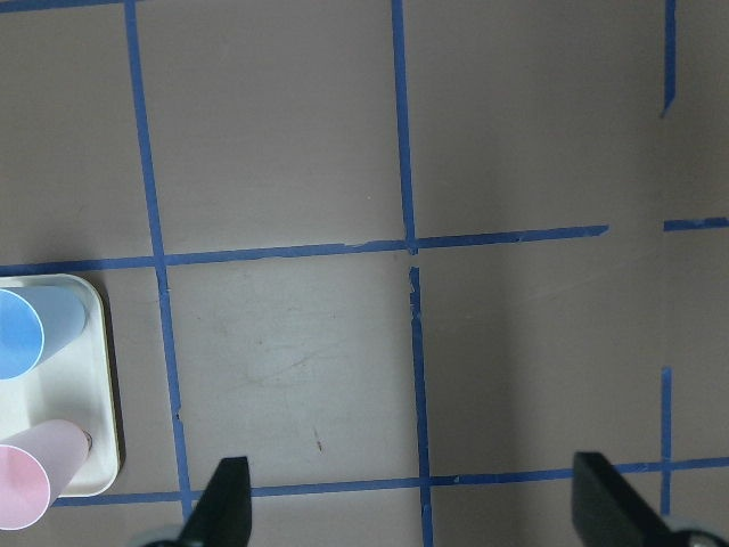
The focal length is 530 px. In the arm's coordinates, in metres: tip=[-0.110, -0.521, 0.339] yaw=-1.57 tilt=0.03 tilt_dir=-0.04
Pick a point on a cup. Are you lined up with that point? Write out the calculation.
Cup: at (41, 458)
Spot straight below the gripper: (383, 304)
Error right in the image ≈ -0.294 m
Error up in the image ≈ -0.115 m
Image right, in the arm's axes = (cos(yaw), sin(yaw)) = (cos(-1.57), sin(-1.57)) = (0.001, -1.000)
Image up, in the arm's axes = (-sin(yaw), cos(yaw)) = (1.000, 0.001)
Move = error right · image right + error up · image up = -0.294 · (0.001, -1.000) + (-0.115) · (1.000, 0.001) = (-0.115, 0.294) m
Goal = tip + move = (-0.110, -0.521) + (-0.115, 0.294) = (-0.225, -0.227) m
Length of the move = √((-0.115)² + 0.294²) = 0.316 m
Lined up (within 0.02 m)? 0.316 ≥ 0.02, so no
